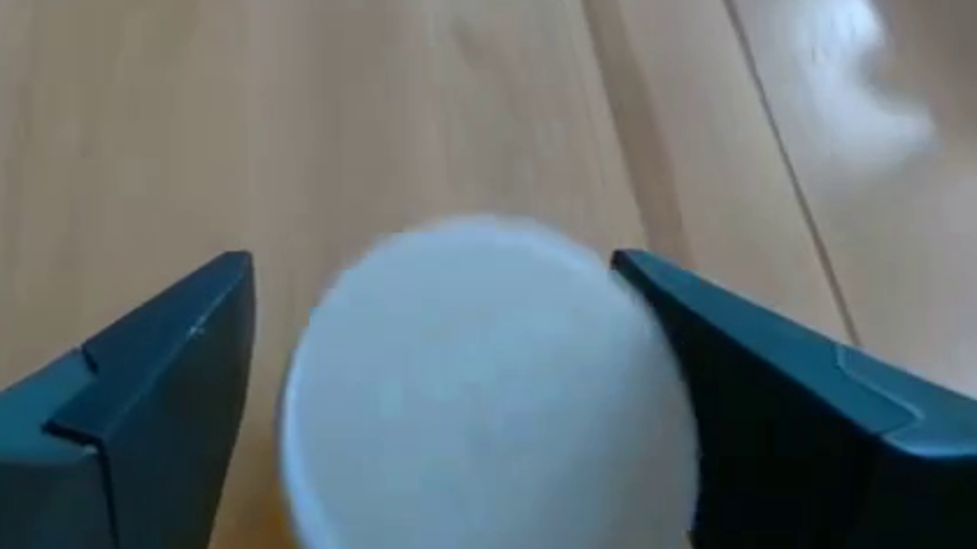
How far are the gripper fingertips from the cap at x=478, y=389, in millimetres? Digits only. 31
